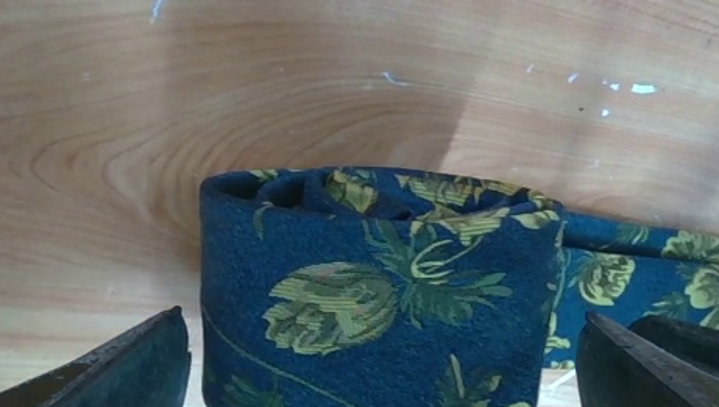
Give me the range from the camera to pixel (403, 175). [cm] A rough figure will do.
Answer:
16
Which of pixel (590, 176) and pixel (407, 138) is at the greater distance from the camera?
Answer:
pixel (590, 176)
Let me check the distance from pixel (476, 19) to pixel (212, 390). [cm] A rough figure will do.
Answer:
10
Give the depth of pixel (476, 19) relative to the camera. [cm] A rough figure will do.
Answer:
16
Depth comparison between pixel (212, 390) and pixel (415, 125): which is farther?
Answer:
pixel (415, 125)
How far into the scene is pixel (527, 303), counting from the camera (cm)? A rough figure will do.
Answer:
13
